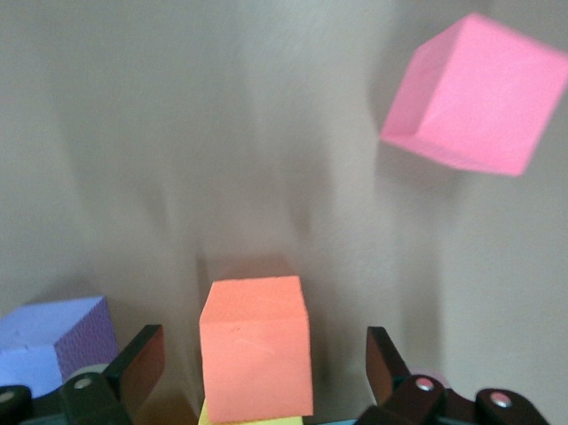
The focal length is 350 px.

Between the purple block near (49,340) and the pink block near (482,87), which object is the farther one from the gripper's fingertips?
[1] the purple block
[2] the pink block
[2] the pink block

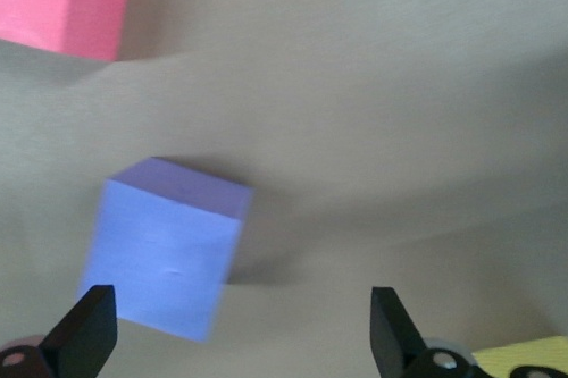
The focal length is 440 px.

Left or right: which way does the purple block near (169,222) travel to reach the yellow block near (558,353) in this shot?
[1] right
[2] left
[1] right

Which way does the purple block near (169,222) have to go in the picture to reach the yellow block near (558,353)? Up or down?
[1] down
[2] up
[1] down

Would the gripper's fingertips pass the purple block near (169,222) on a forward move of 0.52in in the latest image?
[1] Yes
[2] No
[2] No

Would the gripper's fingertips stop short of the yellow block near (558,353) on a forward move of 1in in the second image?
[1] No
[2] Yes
[2] Yes

